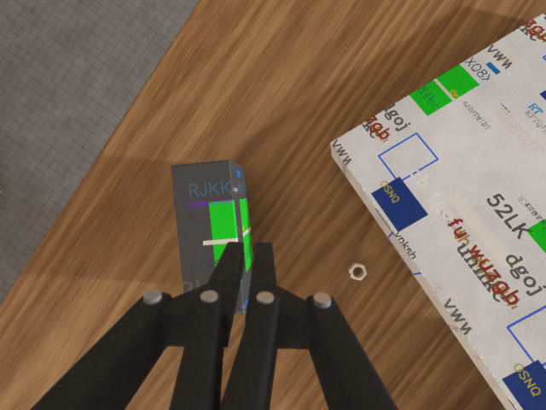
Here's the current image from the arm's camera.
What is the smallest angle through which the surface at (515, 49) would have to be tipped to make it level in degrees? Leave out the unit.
19

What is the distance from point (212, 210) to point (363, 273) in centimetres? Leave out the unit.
10

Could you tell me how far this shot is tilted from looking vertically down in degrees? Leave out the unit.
4

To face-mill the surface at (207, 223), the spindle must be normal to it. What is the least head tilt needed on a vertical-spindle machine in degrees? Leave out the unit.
0

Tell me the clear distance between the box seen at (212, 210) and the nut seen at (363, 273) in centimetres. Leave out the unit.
6

